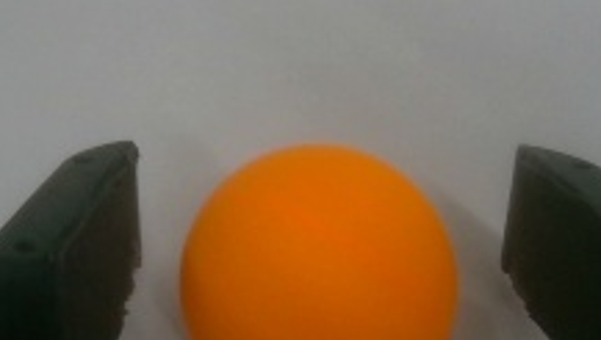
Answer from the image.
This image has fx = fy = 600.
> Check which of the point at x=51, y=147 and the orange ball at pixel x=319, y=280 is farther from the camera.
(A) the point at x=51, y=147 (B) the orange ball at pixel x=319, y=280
A
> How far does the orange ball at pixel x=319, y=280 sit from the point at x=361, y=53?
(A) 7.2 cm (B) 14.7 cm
A
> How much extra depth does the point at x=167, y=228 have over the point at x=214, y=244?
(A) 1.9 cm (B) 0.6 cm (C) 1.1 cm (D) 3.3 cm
D
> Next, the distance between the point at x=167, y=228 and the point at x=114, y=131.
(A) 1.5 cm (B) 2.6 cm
B
